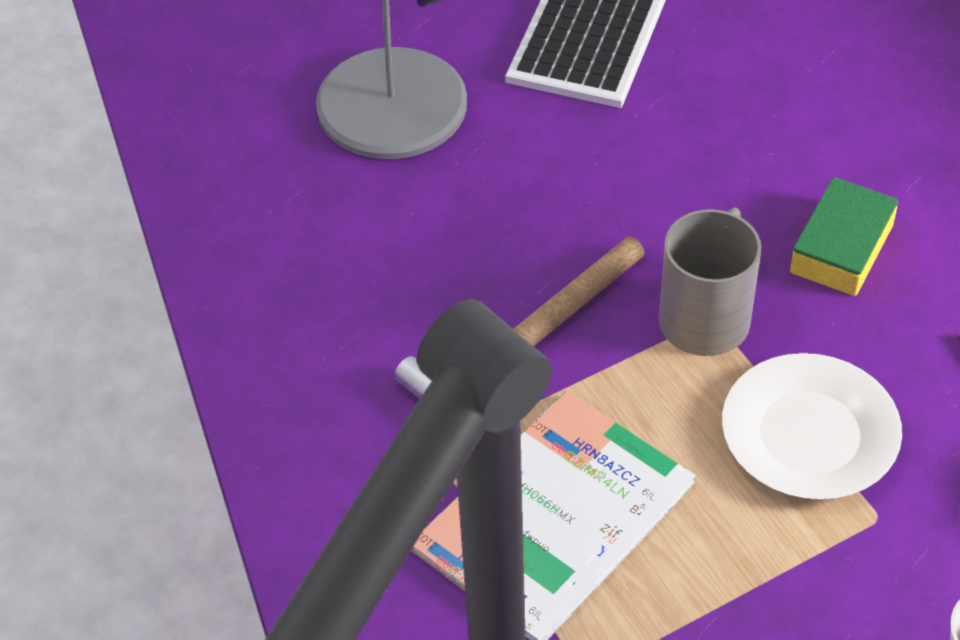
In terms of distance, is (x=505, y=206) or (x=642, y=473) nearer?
(x=642, y=473)

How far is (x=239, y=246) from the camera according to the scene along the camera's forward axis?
1.863m

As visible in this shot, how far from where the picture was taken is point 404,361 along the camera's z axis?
1.733 meters

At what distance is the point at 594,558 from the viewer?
1612 mm

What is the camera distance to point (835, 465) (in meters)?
1.676

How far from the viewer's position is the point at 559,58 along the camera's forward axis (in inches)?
78.68

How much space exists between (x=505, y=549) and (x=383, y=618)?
448 mm

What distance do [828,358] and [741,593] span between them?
0.860 feet

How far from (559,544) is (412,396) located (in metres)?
0.218

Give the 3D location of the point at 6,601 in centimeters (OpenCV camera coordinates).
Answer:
(-66.0, 39.2, 257.6)

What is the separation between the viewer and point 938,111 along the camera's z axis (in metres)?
1.959

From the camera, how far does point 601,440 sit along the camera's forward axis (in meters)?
1.690

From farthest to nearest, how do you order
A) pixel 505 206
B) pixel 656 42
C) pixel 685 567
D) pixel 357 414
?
pixel 656 42
pixel 505 206
pixel 357 414
pixel 685 567

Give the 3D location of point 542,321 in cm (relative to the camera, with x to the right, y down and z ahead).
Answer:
(6.0, 0.1, 176.2)

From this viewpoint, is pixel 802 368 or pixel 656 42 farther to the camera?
pixel 656 42

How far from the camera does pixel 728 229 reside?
1741mm

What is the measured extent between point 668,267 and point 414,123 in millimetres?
374
